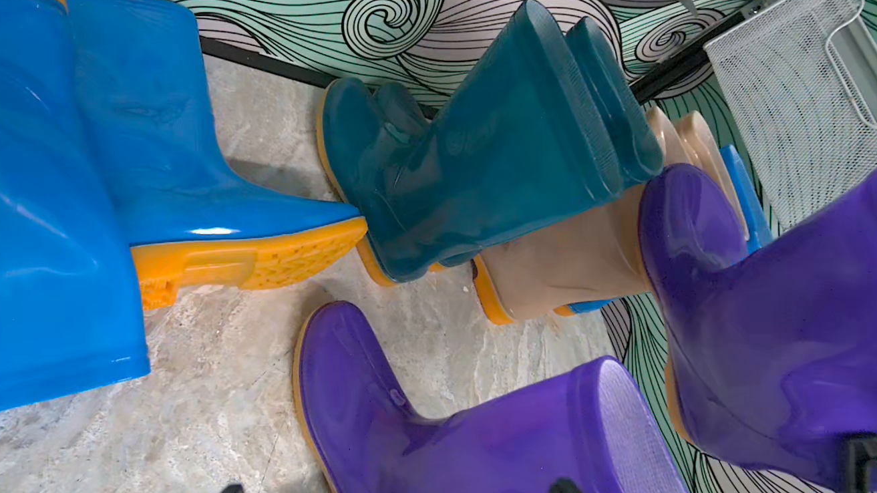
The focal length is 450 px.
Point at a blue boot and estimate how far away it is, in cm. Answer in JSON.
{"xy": [516, 159], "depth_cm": 36.5}
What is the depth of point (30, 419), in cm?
29.8
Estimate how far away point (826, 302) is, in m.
0.26
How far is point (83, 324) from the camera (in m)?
0.28
